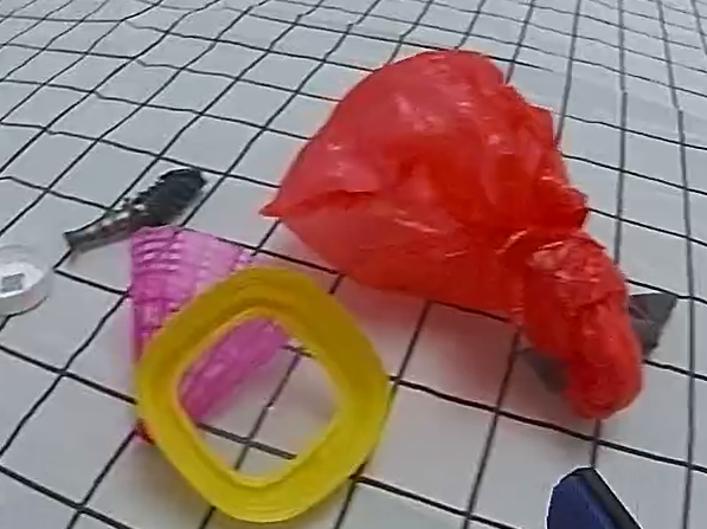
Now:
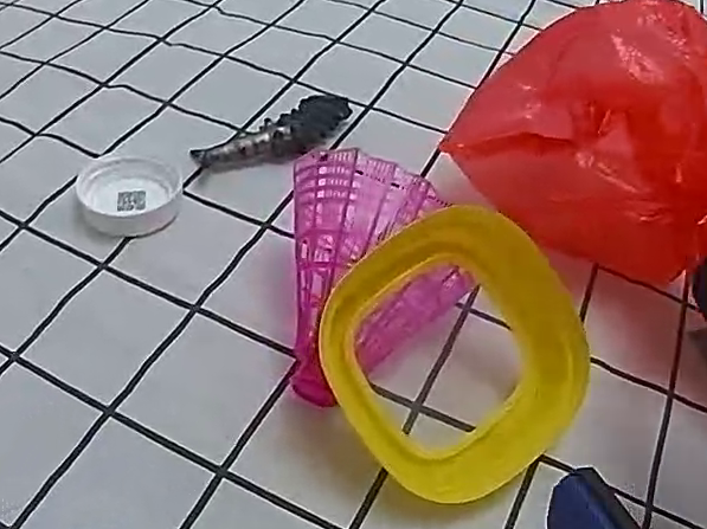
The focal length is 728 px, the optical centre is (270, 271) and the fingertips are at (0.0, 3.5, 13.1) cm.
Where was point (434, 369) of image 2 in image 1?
[266, 408]
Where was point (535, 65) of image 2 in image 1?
[344, 126]
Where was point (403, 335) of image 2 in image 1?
[230, 381]
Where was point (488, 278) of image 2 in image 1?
[298, 325]
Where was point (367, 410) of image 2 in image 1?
[195, 449]
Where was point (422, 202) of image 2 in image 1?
[234, 266]
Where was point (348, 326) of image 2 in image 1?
[171, 378]
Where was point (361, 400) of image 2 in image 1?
[189, 441]
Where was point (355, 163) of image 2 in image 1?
[175, 237]
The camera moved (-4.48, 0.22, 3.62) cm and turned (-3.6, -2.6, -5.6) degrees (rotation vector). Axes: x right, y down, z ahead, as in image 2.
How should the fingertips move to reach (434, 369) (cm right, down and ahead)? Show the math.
In image 1: (266, 408)
Lens distortion: small
With the camera's turn undone = (266, 408) rotated by (3.6, 2.6, 5.6) degrees = (288, 362)
Parallax in x = 288 - 434 = -146 px
Pixels from centre = 288 - 270 = 18 px
Depth = (focal length * move right - pixels from centre * move ahead) / parallax = (728 * (-4.48) - 18 * 3.62) / (-146) = (-3261.44 - 65.16) / (-146) = -3326.6 / (-146) = 22.8 cm
Right of the camera: about 5.3 cm
Down from the camera: about 3.1 cm
Offset = (right, down, depth) - fingertips = (5.3, 3.1, 22.8) - (0.0, 3.5, 13.1) = (5.3, -0.4, 9.7) cm
Would closing now pinch that exact spot? no
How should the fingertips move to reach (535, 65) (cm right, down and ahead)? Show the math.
In image 1: (344, 126)
Lens distortion: too large to triangulate
Depth by eye: about 22.2 cm
Right of the camera: about 8.8 cm
Down from the camera: about -6.8 cm
Offset = (right, down, depth) - fingertips = (8.8, -6.8, 22.2) - (0.0, 3.5, 13.1) = (8.8, -10.3, 9.1) cm
Would closing now pinch that exact spot? no
